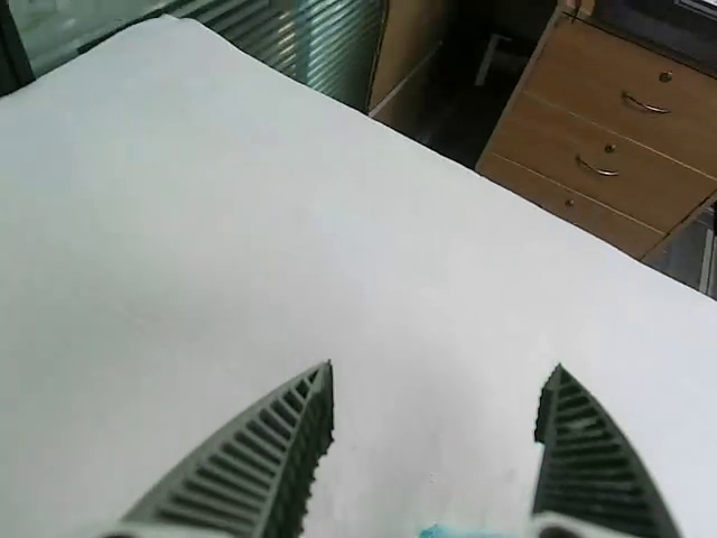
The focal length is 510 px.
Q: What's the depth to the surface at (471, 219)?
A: Its depth is about 413 millimetres.
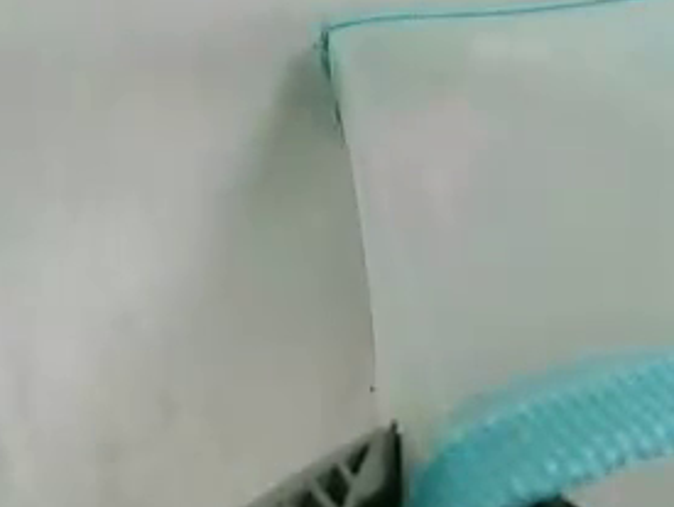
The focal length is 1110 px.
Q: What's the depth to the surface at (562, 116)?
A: Its depth is about 240 millimetres.
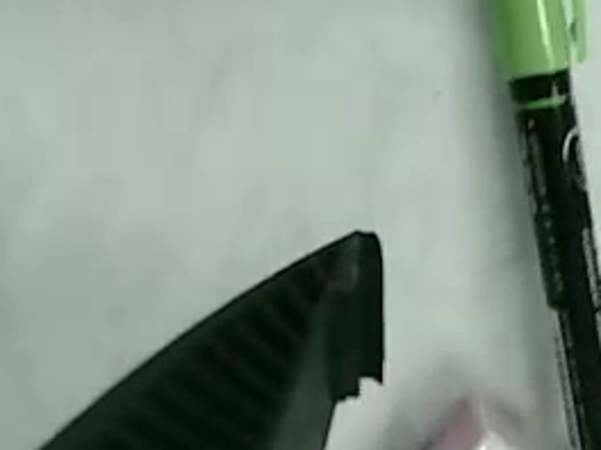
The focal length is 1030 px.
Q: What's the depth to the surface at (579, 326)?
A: Its depth is about 187 millimetres.
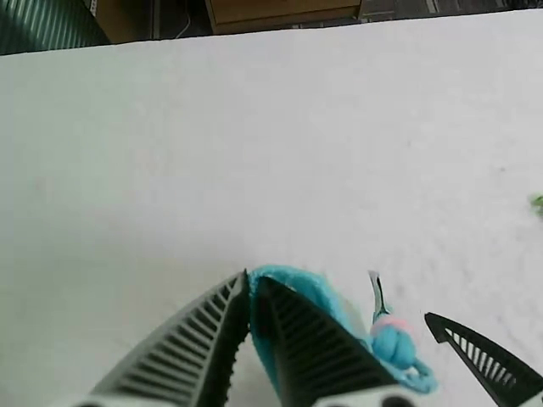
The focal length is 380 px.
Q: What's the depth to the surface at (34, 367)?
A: Its depth is about 273 millimetres.
